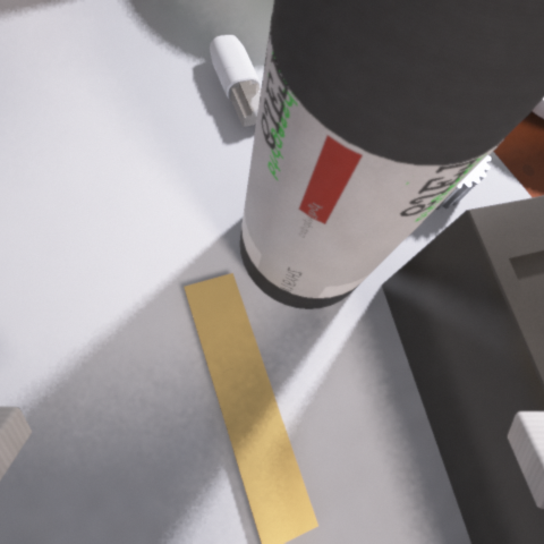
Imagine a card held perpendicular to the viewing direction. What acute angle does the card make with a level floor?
21°.
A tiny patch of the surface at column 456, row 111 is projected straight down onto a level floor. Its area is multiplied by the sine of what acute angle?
0°.
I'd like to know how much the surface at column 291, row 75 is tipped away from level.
90°.
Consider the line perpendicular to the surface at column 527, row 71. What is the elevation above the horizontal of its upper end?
22°.
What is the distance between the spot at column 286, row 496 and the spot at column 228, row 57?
16.7 centimetres.
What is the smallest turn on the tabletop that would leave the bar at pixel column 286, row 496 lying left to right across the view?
71°.
